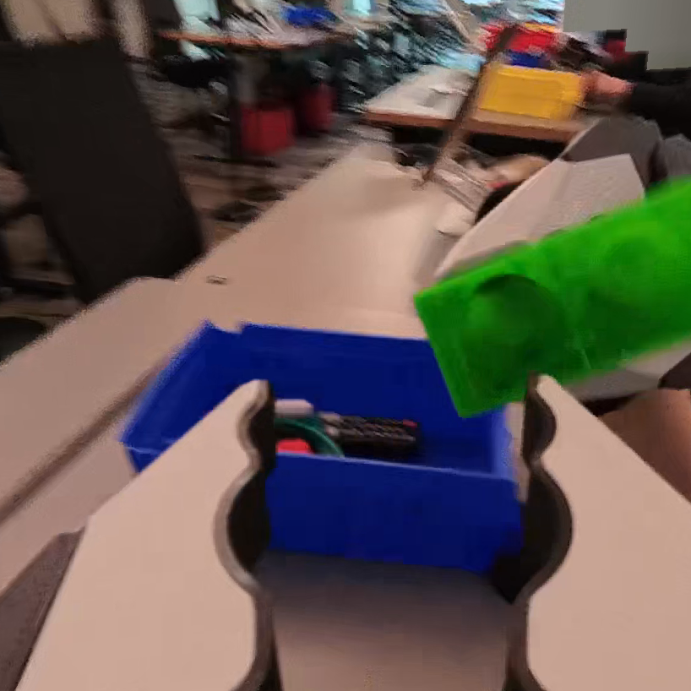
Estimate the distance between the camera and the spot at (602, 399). 0.200 m.
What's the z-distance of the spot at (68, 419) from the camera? 0.699 m.
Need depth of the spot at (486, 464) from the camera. 0.627 m.
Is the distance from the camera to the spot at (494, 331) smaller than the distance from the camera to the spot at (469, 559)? Yep.
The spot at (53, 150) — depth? 1.136 m.
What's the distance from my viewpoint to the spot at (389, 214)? 1.496 m.
